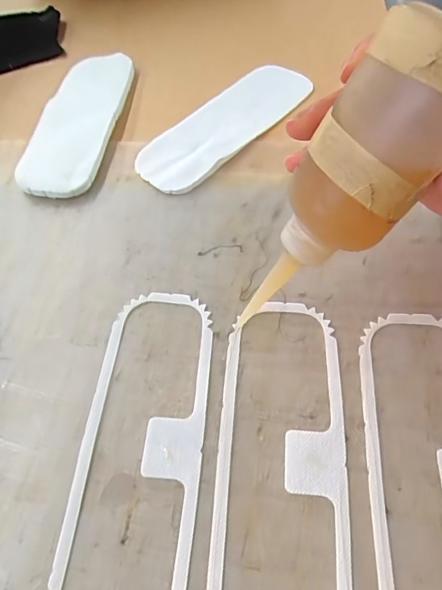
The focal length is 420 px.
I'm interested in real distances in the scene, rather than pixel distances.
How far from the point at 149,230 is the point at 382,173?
189mm

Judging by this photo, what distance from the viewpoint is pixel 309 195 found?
0.651 ft

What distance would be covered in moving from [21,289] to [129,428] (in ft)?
0.429

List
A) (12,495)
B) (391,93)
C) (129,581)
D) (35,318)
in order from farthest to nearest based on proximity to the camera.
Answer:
(35,318)
(12,495)
(129,581)
(391,93)

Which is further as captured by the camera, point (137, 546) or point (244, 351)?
point (244, 351)

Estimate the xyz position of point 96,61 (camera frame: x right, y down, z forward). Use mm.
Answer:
(-123, -231, 417)

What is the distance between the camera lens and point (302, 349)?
0.262 meters

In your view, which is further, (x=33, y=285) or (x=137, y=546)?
(x=33, y=285)

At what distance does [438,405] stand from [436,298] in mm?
74

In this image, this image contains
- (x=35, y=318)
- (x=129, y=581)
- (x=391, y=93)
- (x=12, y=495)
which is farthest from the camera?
(x=35, y=318)

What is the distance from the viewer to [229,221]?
318 mm

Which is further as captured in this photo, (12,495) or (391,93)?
(12,495)

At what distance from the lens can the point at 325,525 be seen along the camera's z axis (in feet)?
0.697

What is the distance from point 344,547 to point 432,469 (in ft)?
0.205

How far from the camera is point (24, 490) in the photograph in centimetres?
22.8

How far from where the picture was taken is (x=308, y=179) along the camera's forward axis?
19.6cm

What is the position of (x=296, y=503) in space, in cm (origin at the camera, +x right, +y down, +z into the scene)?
(3.9, 10.8, 21.8)

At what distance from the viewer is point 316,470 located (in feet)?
0.736

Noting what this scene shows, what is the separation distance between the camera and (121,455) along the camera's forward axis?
0.768ft

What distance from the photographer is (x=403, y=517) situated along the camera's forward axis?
0.212 metres

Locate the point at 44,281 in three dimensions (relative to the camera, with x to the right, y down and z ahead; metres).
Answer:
(-0.125, -0.010, 0.299)

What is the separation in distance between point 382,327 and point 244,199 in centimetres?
14.1

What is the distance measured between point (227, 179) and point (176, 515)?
0.801 feet
